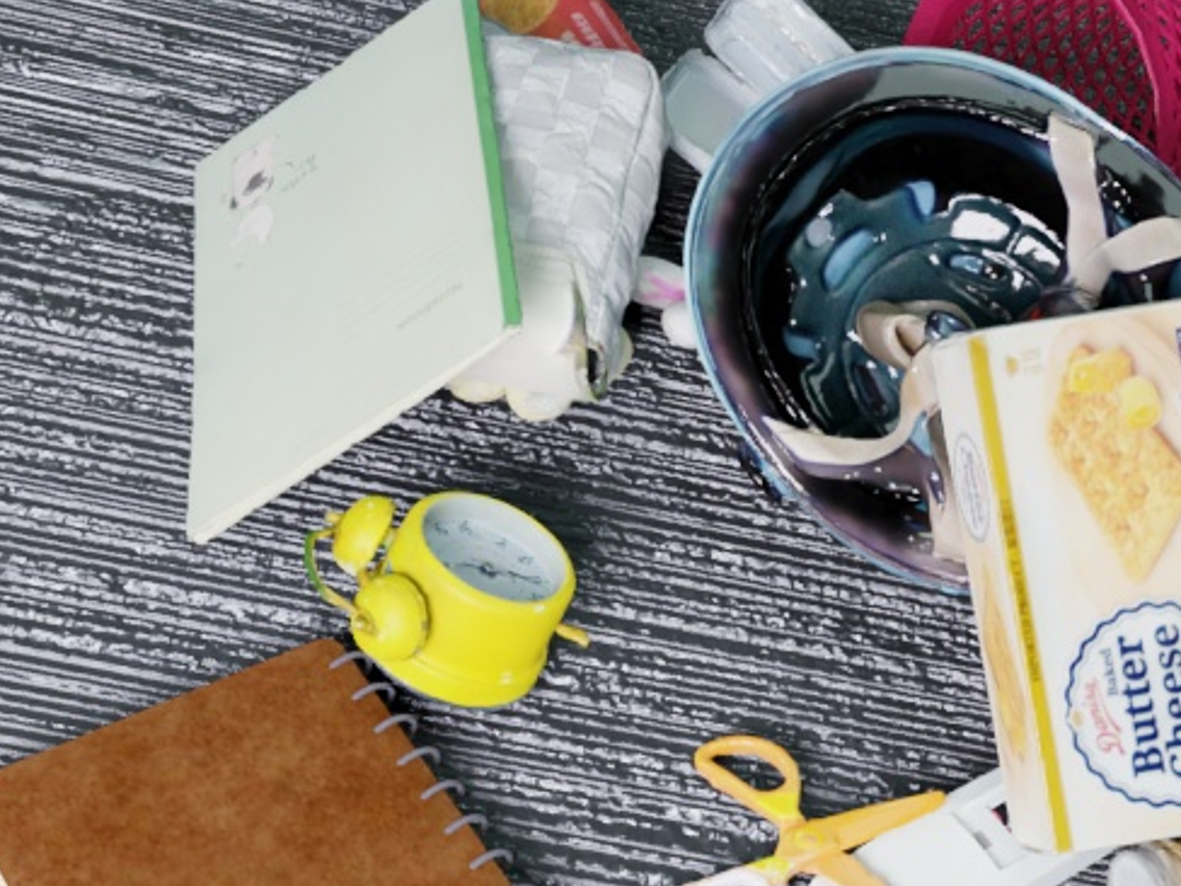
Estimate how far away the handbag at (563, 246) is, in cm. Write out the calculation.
Edge pixels: (580, 45), (542, 420)
Actual size: about 17.7 cm
Size in the image = sqrt((580 - 542)^2 + (420 - 45)^2) = 377 px
Focal length: about 2220 px
Depth = focal length * actual size / size in the image = 2220 * 17.7 / 377 = 104.2 cm
